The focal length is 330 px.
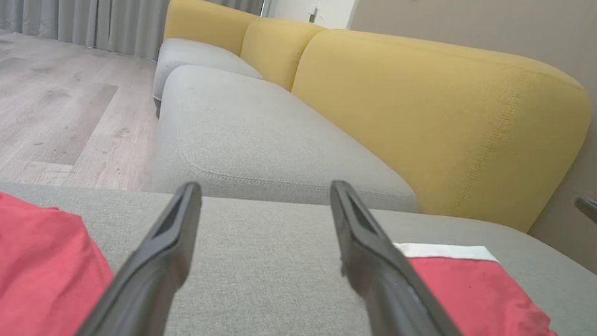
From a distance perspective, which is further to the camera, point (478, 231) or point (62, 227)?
point (478, 231)

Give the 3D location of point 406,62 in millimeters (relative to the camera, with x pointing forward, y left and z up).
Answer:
(969, -305, 301)

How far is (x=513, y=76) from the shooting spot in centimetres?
71.3

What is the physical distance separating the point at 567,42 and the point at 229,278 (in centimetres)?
106.5

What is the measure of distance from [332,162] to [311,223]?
336mm

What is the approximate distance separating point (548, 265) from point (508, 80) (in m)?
0.389

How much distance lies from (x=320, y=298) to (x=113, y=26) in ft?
11.511

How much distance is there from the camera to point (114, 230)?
28.1 cm

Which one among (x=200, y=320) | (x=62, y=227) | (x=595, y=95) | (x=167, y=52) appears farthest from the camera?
(x=167, y=52)

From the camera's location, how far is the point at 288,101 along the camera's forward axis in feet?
3.888

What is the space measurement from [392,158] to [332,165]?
292 millimetres

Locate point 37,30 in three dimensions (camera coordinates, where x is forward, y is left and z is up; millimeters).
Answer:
(2698, 2379, 1262)

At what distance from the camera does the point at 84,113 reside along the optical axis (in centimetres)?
144.5

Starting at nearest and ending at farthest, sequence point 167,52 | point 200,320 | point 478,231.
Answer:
point 200,320
point 478,231
point 167,52

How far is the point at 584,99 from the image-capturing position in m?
0.763

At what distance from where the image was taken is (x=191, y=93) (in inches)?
37.33

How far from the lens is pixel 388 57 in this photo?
104.5cm

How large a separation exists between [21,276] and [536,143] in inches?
34.55

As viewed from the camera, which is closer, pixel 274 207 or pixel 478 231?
pixel 274 207

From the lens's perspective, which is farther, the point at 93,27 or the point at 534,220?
the point at 93,27

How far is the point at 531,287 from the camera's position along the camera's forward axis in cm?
42.5

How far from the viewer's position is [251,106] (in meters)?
0.924

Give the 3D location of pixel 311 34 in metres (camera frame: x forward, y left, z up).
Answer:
(1.631, -0.065, 0.664)
